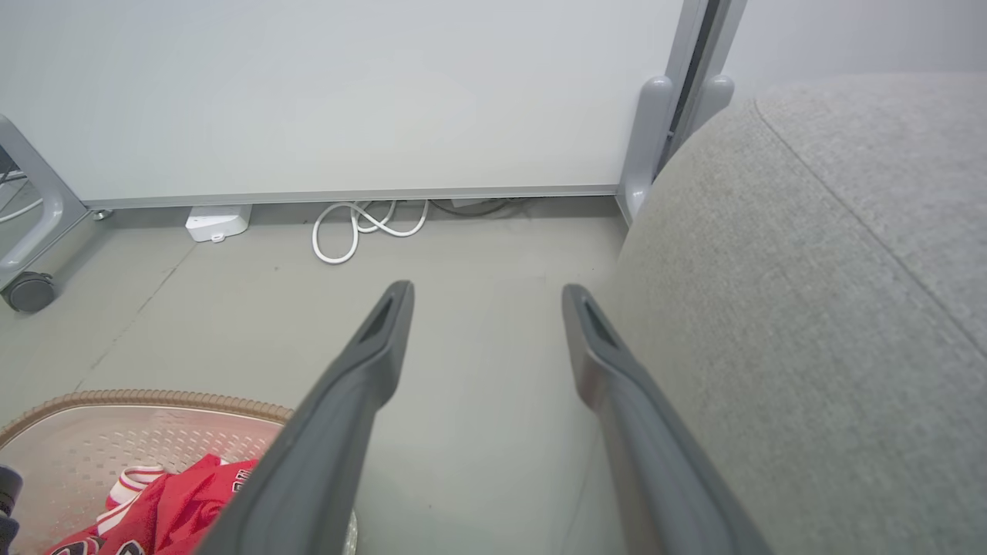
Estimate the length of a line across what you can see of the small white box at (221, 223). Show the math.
Real span ≈ 10.3 cm
Edge pixels: (185, 225), (248, 222)
Span in pixels = √((248 − 185)² + (225 − 222)²) = 63 px
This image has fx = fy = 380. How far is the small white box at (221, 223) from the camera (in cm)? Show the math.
Distance from the camera = focal length × real span ÷ span in pixels = 380 × 10.3 ÷ 63 = 62.1 cm
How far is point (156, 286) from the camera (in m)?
0.58
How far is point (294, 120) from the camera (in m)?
0.52
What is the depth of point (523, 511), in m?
0.36
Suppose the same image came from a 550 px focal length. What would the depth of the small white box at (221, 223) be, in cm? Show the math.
Distance from the camera = focal length × real span ÷ span in pixels = 550 × 10.3 ÷ 63 = 89.9 cm
